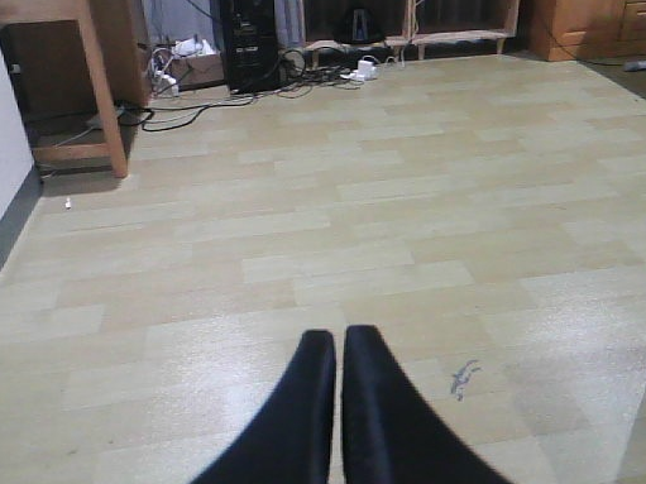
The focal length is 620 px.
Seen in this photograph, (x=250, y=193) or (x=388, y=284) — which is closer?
(x=388, y=284)

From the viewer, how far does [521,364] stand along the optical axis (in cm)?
137.3

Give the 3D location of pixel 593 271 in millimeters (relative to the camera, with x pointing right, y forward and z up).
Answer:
(721, 1647, -78)

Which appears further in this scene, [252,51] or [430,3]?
[430,3]

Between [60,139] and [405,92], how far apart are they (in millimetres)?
1530

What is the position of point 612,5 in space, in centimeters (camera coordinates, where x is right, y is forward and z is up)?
(146.3, 307.1, 119.6)

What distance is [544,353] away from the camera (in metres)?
1.400

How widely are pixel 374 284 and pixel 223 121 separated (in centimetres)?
135.4

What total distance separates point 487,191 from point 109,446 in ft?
4.505

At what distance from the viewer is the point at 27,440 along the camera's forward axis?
1276mm

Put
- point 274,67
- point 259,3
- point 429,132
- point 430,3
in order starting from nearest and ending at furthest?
1. point 429,132
2. point 259,3
3. point 274,67
4. point 430,3

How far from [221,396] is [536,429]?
64.4cm

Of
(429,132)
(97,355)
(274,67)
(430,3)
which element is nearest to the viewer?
(97,355)

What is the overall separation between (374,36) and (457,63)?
1.521 ft

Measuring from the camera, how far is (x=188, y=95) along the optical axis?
9.871ft

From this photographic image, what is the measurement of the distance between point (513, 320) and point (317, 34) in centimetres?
230.0

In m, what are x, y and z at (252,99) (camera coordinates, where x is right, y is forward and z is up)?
(-0.334, 2.920, 0.675)

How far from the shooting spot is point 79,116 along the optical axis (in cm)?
278.7

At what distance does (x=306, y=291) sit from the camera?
1.631m

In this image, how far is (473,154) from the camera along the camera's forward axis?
2.293 m

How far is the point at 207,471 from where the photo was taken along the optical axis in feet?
0.234

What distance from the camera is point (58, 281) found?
1.733 metres

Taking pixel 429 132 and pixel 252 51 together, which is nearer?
pixel 429 132
